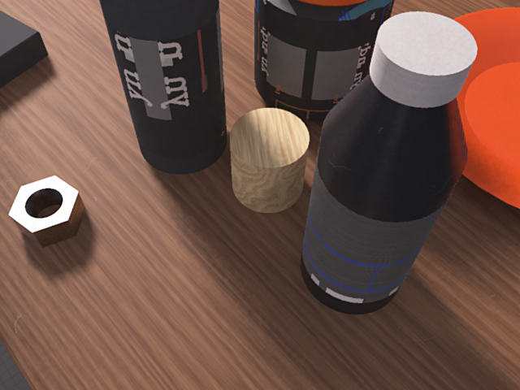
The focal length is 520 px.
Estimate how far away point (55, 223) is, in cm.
27.3
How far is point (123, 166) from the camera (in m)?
0.317
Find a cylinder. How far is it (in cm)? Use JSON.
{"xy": [268, 159], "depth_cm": 26.7}
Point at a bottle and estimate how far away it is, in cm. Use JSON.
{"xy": [387, 163], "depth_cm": 17.4}
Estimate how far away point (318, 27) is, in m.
0.274
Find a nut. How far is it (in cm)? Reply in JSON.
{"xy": [44, 199], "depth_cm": 29.3}
